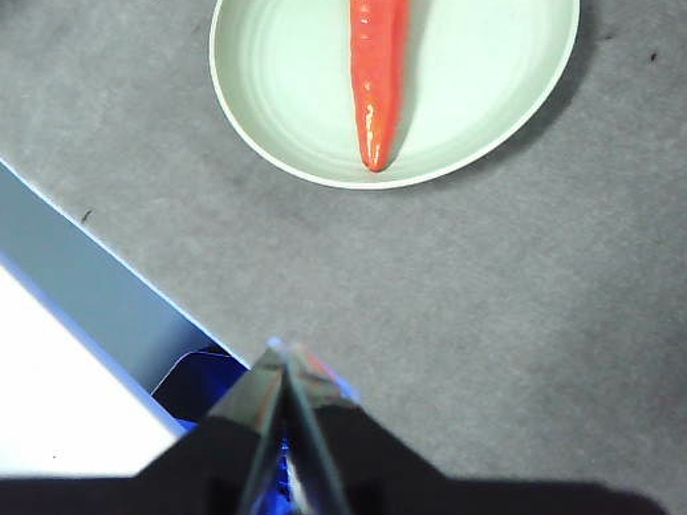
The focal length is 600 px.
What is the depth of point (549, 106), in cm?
31.3
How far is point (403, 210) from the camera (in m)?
0.320
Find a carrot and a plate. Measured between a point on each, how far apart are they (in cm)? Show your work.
Carrot: at (378, 36), depth ≈ 31.5 cm
Plate: at (488, 48), depth ≈ 32.6 cm
Difference across the image ≈ 6.1 cm
Depth difference = 32.6 - 31.5 = 1.1 cm
Total distance = √(difference across the image² + depth difference²) = √(6.1² + 1.1²) = 6.2 cm
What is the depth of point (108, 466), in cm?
35.5
